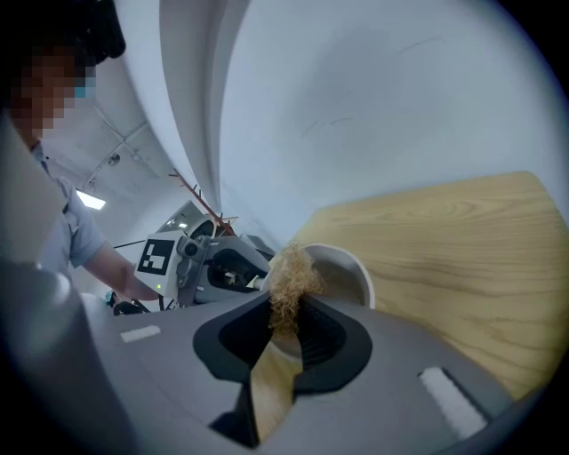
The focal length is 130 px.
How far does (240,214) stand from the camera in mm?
1584

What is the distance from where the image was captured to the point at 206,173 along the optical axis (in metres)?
1.14

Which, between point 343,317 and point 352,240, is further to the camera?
point 352,240

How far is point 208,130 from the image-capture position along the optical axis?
1.968 ft

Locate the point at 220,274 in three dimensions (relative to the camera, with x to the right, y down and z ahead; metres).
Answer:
(-0.098, 0.075, 0.187)

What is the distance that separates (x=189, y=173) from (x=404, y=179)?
1514 millimetres

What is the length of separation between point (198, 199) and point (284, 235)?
0.84 m

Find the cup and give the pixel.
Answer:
(350, 266)

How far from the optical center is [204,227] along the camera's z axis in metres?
1.20

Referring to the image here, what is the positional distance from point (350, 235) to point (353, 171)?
0.548 feet

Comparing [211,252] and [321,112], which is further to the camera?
[321,112]

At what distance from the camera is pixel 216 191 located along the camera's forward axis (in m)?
1.58

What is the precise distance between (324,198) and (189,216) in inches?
146.64

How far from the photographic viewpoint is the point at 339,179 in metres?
0.35

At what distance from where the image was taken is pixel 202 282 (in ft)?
0.48

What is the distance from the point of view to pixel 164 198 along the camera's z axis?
247.3cm

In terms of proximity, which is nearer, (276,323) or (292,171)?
(276,323)

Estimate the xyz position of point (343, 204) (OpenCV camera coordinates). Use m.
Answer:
(0.180, -0.063, 0.393)
